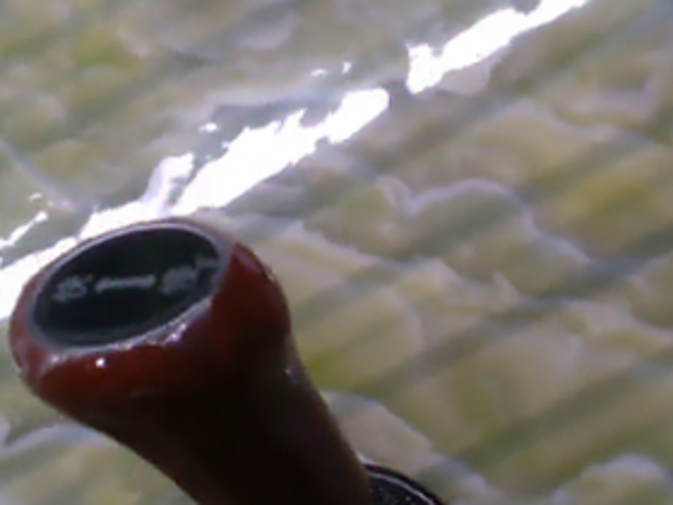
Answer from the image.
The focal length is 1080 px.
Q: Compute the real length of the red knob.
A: 0.075 m
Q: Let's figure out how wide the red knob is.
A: 0.038 m
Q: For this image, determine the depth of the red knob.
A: 0.179 m
